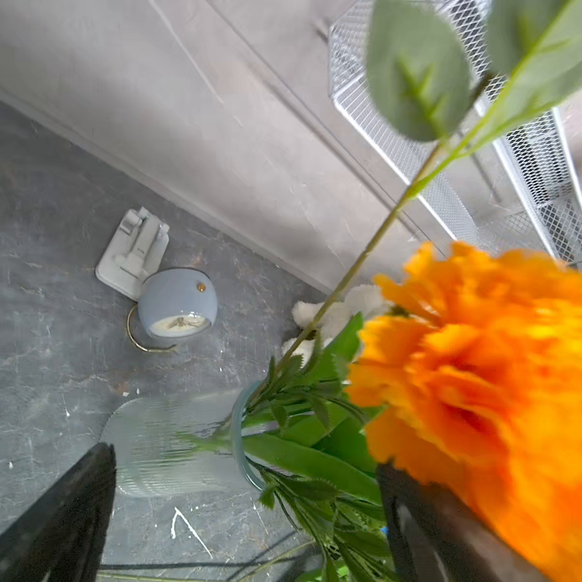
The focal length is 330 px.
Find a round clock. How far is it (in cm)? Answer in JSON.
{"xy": [177, 301], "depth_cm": 34.0}
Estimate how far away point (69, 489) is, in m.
0.074
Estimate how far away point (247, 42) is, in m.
0.357
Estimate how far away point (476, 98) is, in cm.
10.1
